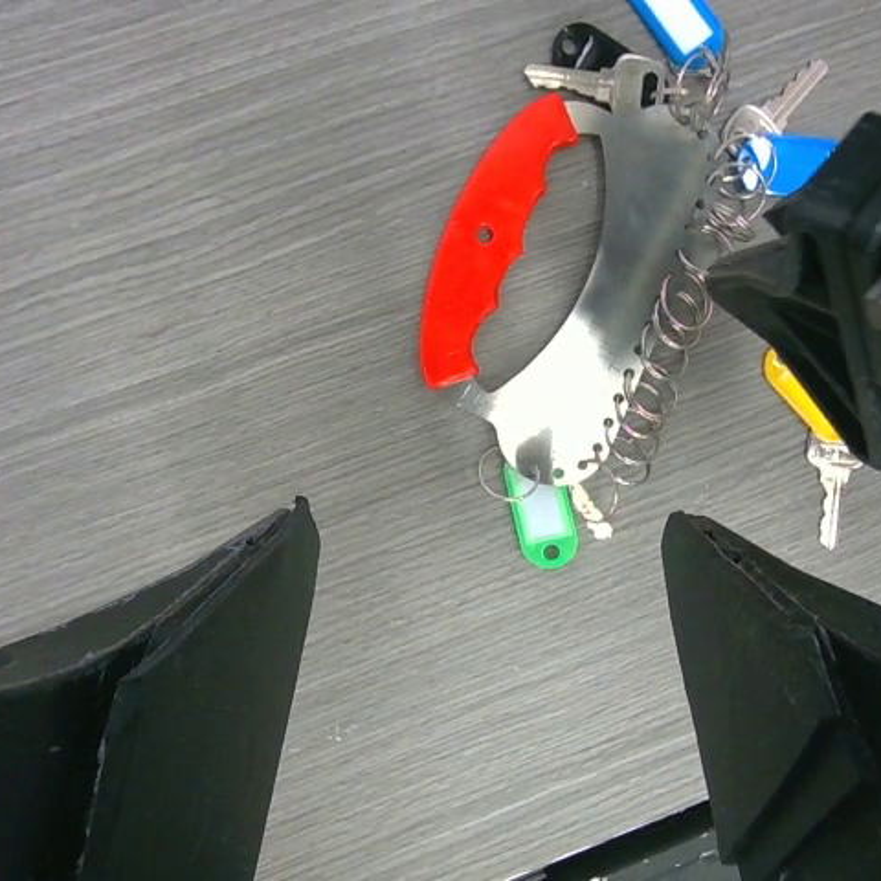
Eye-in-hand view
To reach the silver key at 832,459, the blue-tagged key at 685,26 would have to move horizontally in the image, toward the right.
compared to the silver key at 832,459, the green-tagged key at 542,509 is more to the left in this shot.
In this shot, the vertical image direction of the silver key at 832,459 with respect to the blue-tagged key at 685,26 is down.
